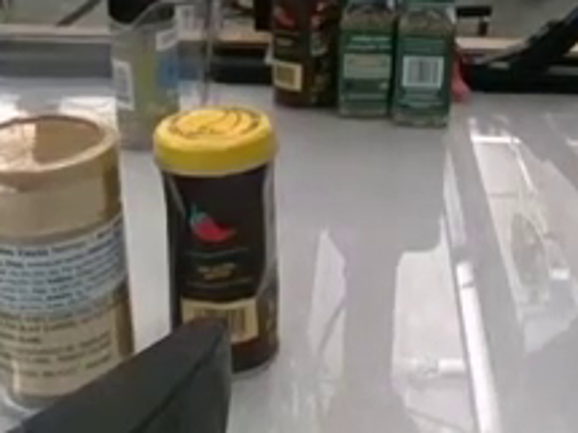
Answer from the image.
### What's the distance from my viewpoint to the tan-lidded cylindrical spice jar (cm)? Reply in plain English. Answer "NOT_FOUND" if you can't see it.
Close to 32.2 cm.

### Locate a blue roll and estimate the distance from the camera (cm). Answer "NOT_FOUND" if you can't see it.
NOT_FOUND

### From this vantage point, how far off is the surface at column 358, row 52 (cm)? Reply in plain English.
64.9 cm.

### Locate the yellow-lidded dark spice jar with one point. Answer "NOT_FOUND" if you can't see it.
column 213, row 238

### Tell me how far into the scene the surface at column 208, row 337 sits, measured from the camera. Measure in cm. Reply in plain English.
Looks like 10.0 cm.

